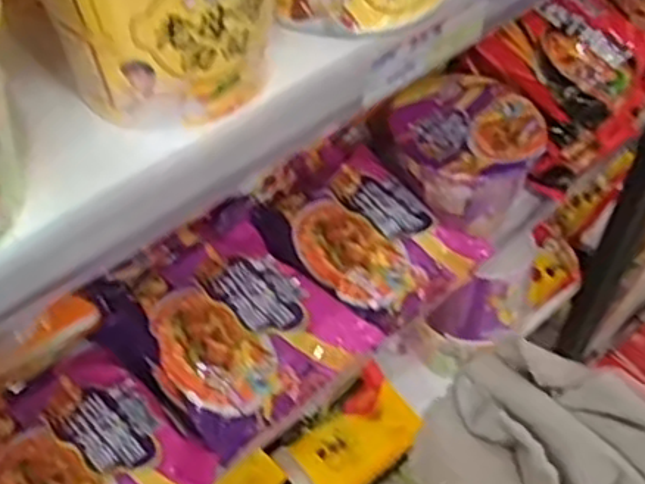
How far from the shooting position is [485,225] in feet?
2.43

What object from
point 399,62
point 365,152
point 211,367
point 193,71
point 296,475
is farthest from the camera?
point 296,475

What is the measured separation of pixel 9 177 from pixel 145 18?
0.10 m

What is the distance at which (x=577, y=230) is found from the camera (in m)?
1.15

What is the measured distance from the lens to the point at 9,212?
14.98 inches

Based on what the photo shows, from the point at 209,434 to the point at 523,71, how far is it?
416mm

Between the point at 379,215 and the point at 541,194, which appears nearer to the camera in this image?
the point at 379,215

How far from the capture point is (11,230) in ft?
1.25

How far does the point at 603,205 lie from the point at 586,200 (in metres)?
0.02

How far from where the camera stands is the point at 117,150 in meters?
0.43

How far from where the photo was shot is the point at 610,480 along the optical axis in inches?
16.45

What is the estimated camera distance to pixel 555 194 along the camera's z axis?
79.3 centimetres

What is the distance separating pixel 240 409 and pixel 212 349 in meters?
0.05

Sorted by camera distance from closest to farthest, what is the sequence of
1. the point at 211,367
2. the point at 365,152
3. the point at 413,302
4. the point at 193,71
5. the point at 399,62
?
the point at 193,71 < the point at 399,62 < the point at 211,367 < the point at 413,302 < the point at 365,152

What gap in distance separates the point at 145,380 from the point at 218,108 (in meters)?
0.30

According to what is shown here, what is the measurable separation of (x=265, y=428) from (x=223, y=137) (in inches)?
9.72

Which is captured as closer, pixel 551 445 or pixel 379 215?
pixel 551 445

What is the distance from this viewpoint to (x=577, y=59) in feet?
2.40

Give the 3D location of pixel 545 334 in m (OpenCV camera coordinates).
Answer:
(0.343, 0.142, 1.277)

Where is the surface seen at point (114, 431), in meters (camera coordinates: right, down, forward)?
(-0.150, 0.137, 0.598)

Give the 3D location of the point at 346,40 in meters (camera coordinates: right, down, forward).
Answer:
(0.014, -0.116, 0.480)

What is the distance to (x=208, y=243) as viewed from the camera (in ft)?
2.23

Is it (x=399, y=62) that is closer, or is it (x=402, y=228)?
(x=399, y=62)
